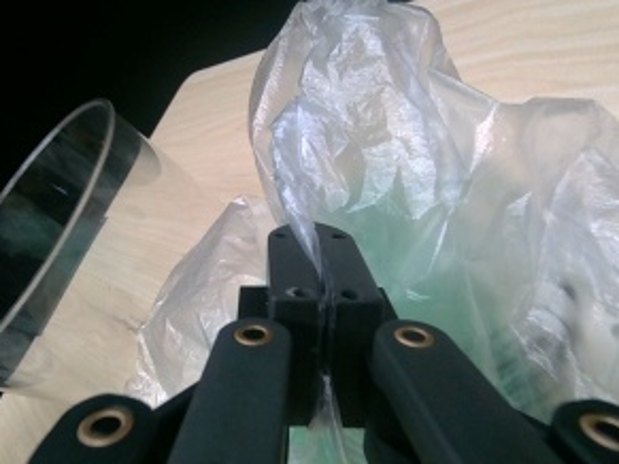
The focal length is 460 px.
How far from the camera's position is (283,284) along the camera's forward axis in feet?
0.29

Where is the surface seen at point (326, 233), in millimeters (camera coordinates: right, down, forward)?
(4, 0, 116)

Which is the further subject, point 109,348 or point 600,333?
point 109,348

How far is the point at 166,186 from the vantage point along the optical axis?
0.23 m

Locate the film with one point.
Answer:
(362, 130)

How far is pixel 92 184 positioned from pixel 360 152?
114 millimetres

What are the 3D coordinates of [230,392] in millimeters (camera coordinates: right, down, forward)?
(-11, 21, 61)

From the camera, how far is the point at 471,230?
5.74 inches

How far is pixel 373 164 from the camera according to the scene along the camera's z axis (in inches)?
5.54

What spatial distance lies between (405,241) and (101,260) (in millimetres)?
127

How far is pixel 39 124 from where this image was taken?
100.2cm

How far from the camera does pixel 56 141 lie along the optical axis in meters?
0.28

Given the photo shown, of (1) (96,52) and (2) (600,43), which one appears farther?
(1) (96,52)

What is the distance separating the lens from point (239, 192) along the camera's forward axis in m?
0.41

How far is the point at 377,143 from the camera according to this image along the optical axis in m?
0.14

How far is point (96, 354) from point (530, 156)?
7.55 inches

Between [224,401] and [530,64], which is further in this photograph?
[530,64]

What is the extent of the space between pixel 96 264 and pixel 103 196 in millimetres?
29
